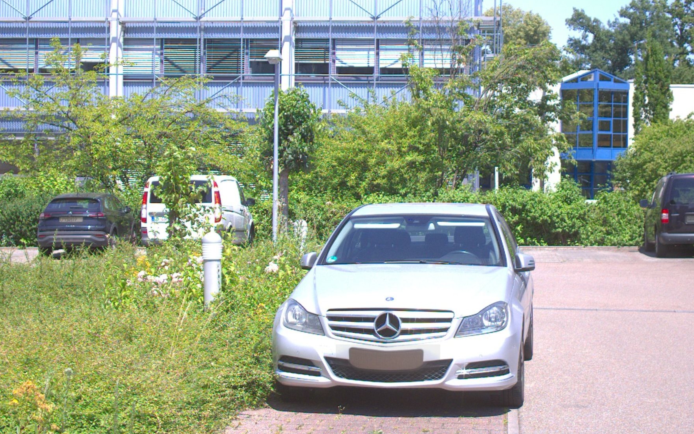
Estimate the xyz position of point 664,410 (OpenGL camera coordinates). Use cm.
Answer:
(228, -138, -968)

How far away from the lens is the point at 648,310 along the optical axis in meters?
17.9

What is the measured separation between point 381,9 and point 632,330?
31530mm

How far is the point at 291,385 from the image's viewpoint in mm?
9480

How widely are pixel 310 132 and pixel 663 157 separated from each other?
18.8 m

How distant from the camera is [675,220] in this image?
29273mm

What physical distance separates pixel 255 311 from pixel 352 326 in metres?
2.21

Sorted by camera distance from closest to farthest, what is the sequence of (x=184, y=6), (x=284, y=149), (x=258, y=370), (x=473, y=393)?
(x=473, y=393)
(x=258, y=370)
(x=284, y=149)
(x=184, y=6)

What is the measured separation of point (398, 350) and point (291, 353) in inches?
33.9

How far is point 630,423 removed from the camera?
904 cm

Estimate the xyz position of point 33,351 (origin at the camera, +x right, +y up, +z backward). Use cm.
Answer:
(-218, -93, -935)

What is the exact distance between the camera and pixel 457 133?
1351 inches

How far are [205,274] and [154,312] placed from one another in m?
3.37

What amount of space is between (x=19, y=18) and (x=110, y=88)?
1047 centimetres

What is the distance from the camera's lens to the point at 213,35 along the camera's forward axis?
152ft

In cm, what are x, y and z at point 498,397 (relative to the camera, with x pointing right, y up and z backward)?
(104, -124, -930)

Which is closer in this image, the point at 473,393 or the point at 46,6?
the point at 473,393

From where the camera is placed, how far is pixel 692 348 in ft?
44.5

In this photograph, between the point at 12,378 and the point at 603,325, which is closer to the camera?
the point at 12,378

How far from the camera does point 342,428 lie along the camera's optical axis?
348 inches

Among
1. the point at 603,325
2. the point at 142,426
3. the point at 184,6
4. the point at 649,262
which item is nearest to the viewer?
the point at 142,426

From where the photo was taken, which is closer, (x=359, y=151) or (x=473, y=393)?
(x=473, y=393)

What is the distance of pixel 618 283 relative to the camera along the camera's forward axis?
2307cm
